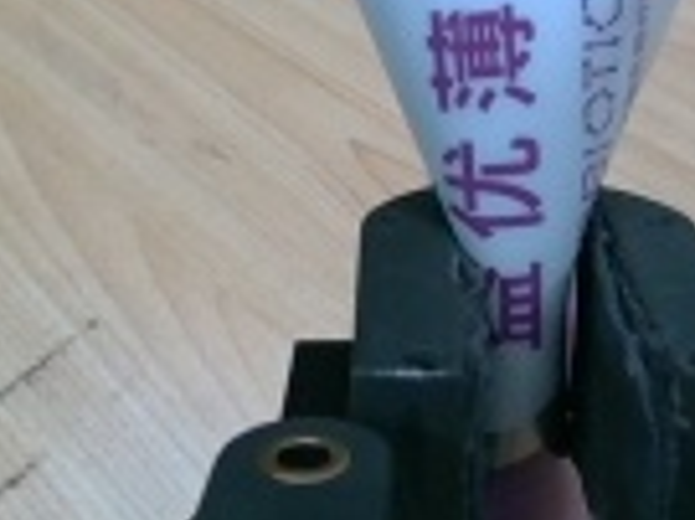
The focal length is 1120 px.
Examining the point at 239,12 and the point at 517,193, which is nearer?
the point at 517,193

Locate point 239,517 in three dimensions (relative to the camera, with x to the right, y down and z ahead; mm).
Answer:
(-6, 15, 66)

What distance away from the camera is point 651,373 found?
7.8 centimetres

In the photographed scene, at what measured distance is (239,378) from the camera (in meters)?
0.262

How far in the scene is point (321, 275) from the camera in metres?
0.276

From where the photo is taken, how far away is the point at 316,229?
28.4cm

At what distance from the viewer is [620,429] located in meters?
0.082

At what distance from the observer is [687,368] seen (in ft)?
0.243

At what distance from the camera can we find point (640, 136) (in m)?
0.287

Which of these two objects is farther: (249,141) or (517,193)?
(249,141)

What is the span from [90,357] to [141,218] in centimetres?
4.1

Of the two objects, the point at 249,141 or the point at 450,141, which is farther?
the point at 249,141

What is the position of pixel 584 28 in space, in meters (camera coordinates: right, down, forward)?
(0.017, -0.016, 0.077)

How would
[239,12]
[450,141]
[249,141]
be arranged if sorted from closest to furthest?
[450,141] → [249,141] → [239,12]

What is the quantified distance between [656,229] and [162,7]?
0.269 meters

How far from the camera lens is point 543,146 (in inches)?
3.27

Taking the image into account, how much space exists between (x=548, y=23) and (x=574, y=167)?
0.042 ft

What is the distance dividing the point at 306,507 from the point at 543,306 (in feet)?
0.108

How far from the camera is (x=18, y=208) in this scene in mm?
299

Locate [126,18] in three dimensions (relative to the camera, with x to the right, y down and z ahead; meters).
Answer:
(-0.066, -0.073, 0.339)

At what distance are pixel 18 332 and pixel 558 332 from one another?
0.679 ft

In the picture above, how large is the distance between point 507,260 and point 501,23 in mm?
21

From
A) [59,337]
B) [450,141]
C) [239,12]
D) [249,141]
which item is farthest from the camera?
[239,12]
